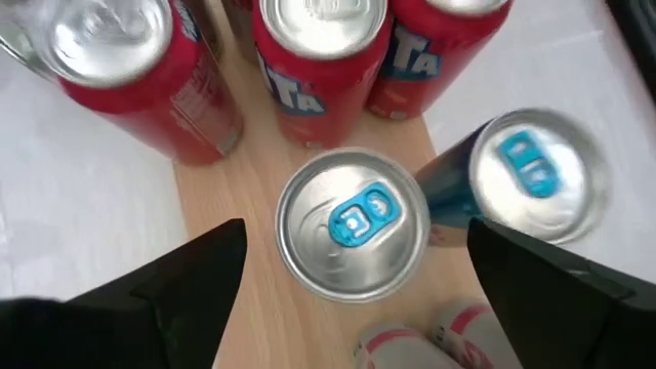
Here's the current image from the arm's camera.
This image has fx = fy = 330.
To guard the red can at (x=322, y=39) against a sideways collision with the white can at (x=467, y=334), on which side of the red can at (x=322, y=39) should a bumper go, left or right?
right
Suppose the planner flips the frame vertically. Which side, left or right, holds the blue-tab can at (x=523, y=177)?
right
Which way would a fan aimed from the red can at (x=322, y=39) at the white can at (x=467, y=334) push the air, left or right as seen by the camera?
right
If the blue-tab can at (x=523, y=177) gets picked up only if it is not farther from the camera than the white can at (x=467, y=334), does the blue-tab can at (x=523, y=177) get picked up?
yes
